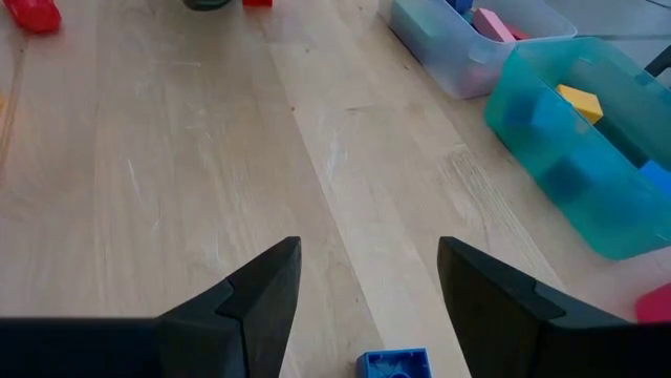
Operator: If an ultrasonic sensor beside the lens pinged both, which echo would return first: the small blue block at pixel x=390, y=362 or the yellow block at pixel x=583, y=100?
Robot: The small blue block
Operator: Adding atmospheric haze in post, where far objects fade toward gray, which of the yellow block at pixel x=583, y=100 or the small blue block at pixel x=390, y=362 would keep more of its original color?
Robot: The small blue block
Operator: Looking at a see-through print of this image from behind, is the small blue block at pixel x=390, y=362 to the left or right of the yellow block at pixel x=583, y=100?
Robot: Right
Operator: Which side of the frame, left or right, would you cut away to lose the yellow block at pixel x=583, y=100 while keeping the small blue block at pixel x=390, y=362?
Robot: Right
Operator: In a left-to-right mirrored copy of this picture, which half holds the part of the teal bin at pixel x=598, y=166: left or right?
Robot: Left
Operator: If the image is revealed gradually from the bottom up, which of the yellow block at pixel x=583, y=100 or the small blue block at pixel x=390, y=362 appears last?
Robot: The yellow block
